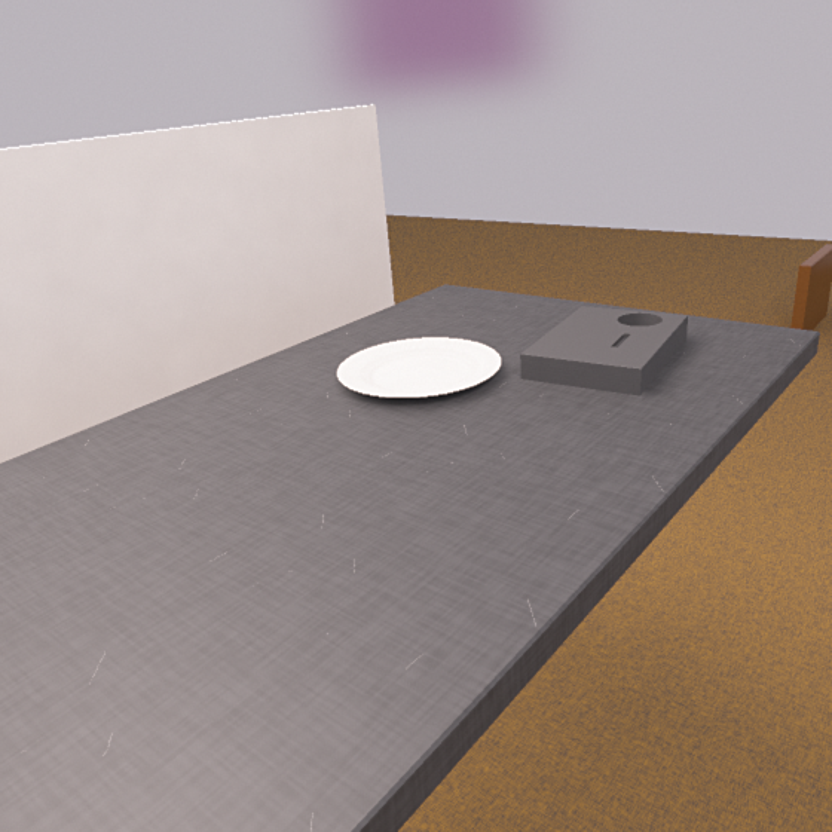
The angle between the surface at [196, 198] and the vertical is 0°.
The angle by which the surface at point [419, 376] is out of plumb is 90°.
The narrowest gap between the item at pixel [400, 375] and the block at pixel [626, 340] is 23 millimetres.
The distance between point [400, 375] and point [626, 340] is 253 millimetres.
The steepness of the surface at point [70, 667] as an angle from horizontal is 0°.
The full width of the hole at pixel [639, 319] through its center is 52 millimetres.
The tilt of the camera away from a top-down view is 66°.
